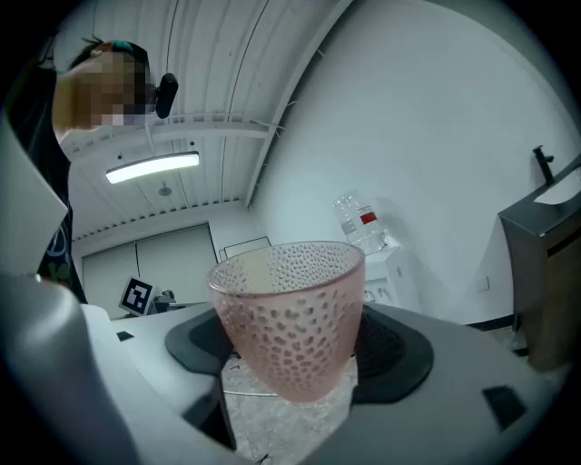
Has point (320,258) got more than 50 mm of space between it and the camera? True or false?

True.

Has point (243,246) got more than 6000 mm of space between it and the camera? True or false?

False.

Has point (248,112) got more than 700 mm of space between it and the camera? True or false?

True.

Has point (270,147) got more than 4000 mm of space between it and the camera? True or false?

False.

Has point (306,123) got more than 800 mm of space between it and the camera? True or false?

True.

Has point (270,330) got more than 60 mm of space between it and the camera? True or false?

False.

